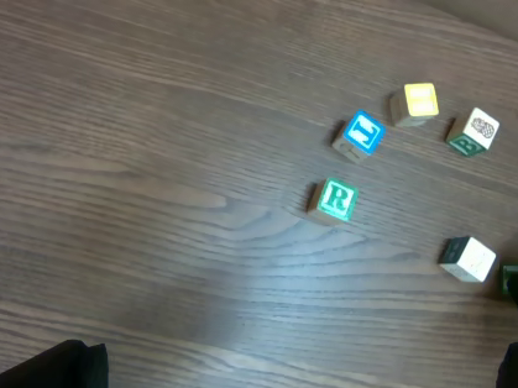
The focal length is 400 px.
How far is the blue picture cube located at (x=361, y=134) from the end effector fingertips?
11.1 inches
